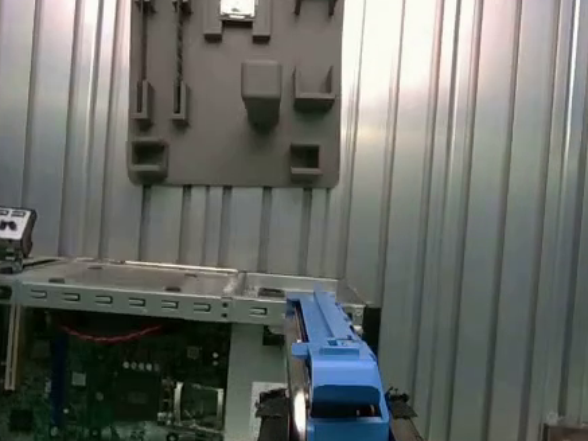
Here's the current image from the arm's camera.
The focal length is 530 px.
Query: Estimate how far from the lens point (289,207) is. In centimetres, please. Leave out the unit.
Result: 53.0
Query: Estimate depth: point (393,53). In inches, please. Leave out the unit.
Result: 21.0
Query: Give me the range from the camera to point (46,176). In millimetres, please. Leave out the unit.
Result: 522
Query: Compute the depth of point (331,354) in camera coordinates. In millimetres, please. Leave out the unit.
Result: 149
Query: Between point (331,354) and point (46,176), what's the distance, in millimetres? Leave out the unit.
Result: 459
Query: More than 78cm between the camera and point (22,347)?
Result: No.
